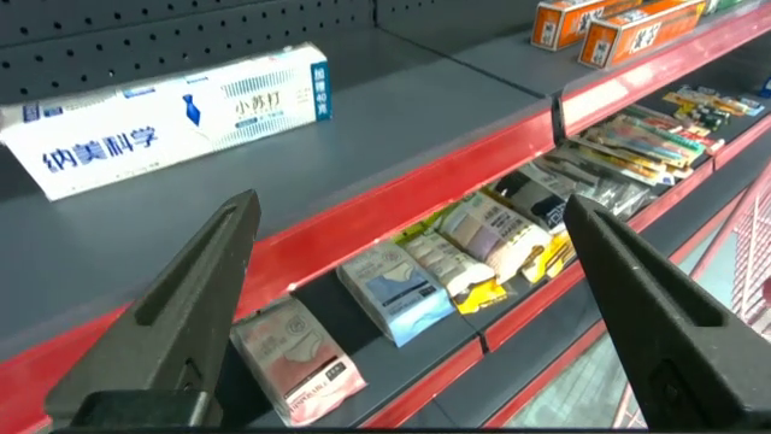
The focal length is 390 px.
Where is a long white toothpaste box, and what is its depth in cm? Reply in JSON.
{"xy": [180, 122], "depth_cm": 29.5}
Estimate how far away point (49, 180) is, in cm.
27.5
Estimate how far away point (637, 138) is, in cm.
106.0
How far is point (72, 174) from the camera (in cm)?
27.9
